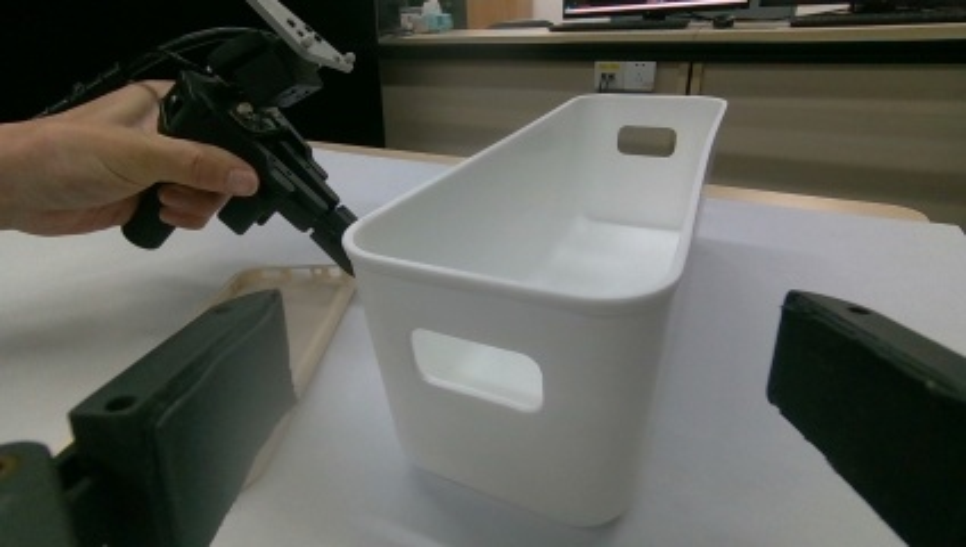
> For this image, determine the depth of the white bin. I need it in cm.
29.2 centimetres
> Before the grasp: does the white bin fit within a 20 centimetres grip aperture? True or false?
true
